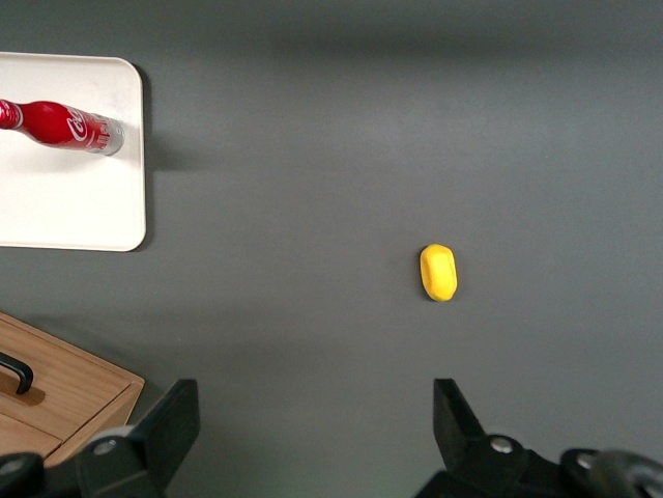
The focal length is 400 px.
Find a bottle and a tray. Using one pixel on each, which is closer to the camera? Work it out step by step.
Bottle: pixel (56, 125), depth ≈ 44.2 cm
Tray: pixel (65, 199), depth ≈ 57.9 cm
Compare the depths: 44.2 < 57.9
Closer: bottle
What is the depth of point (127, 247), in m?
0.587
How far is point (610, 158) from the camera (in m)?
0.571
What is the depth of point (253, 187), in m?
0.576
